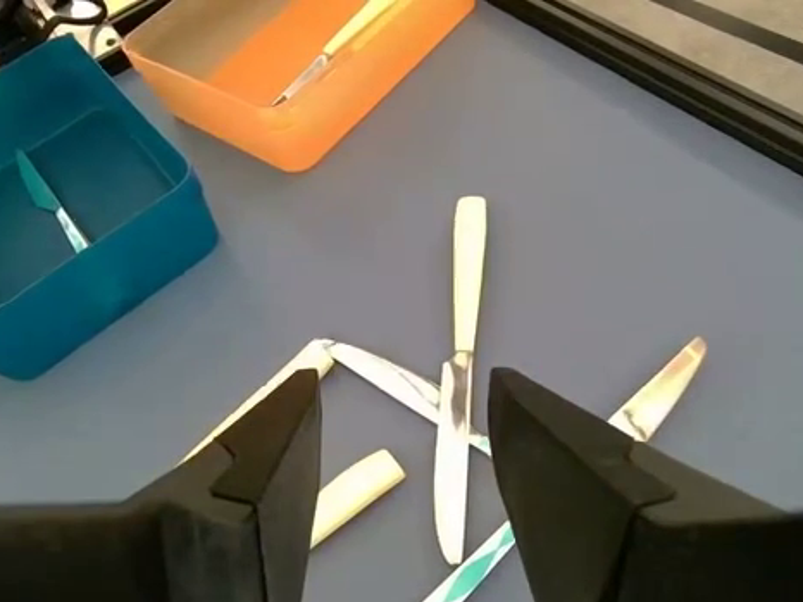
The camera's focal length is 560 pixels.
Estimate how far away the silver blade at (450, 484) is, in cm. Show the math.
True size ≈ 10.5 cm
Endpoints: (448, 561), (455, 354)
Size in pixels = √((455 - 448)² + (561 - 354)²) = 207 px
Distance from the camera = focal length × true size / size in pixels = 560 × 10.5 / 207 = 28.4 cm
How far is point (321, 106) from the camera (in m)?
0.385
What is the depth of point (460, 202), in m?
0.358
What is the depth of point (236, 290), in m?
0.371
